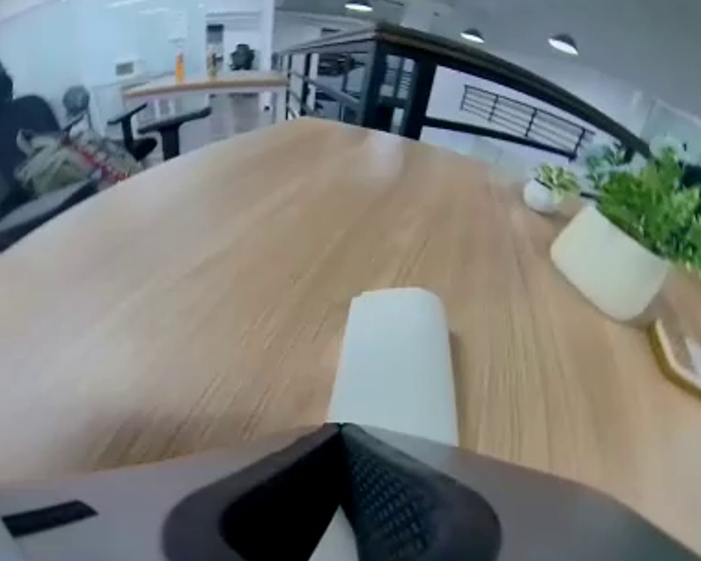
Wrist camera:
Query: How much further from the lens than the surface at (x=604, y=347) is the surface at (x=534, y=248) (millimeters)?
Result: 109 mm more distance.
Query: Estimate depth: the surface at (x=482, y=200). Use millimeters.
Result: It's 383 mm away.
Query: which is nearer, the surface at (x=192, y=299) or the surface at (x=168, y=417)
Result: The surface at (x=168, y=417) is closest.
Query: Distance of the surface at (x=493, y=288) from the lens (millimeters)?
Result: I'd estimate 229 mm.
Query: what is distance of the surface at (x=344, y=320) to the camera
Use millimeters.
Result: Its depth is about 181 mm.
